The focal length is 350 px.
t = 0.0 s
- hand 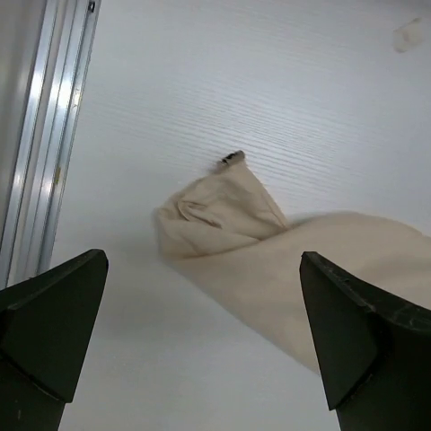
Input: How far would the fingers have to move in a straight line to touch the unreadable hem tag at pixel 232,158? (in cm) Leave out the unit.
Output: 16.3
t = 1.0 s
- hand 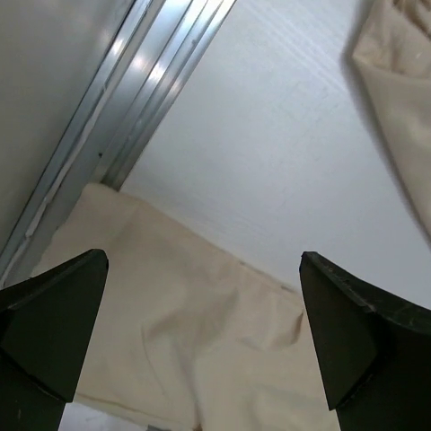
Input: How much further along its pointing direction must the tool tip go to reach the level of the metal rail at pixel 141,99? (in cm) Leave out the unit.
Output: 17.3
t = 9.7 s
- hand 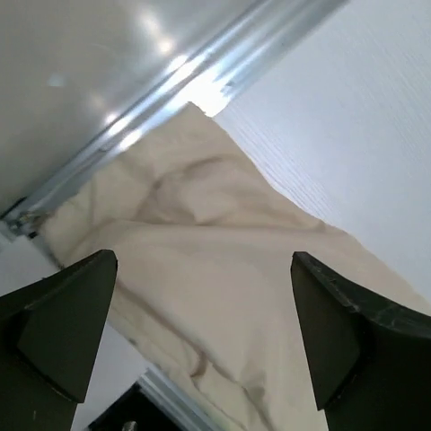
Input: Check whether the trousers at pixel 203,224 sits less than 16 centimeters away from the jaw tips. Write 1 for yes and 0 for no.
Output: 0
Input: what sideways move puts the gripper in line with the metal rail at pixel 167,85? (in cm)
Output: 4.9 left
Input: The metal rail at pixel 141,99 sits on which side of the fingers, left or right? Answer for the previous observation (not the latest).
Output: left
